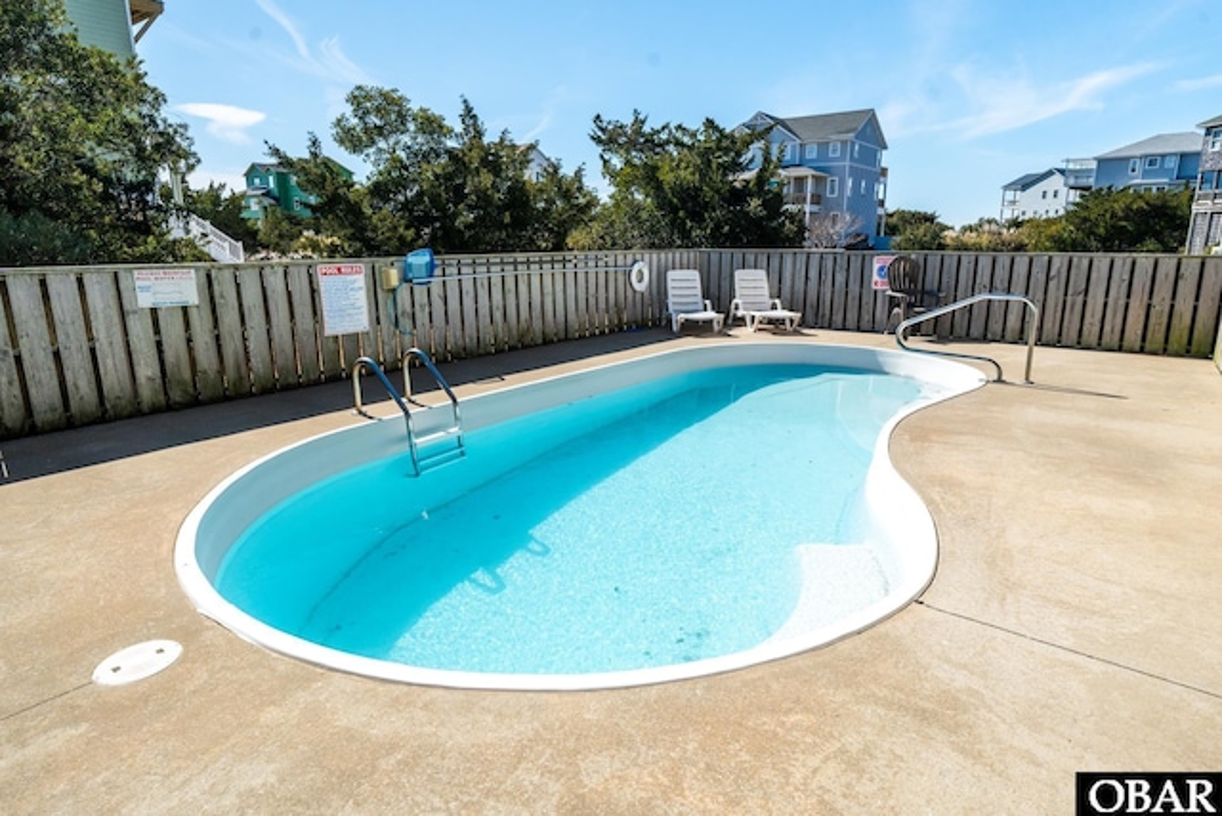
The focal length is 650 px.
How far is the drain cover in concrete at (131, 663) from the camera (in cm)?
207.6
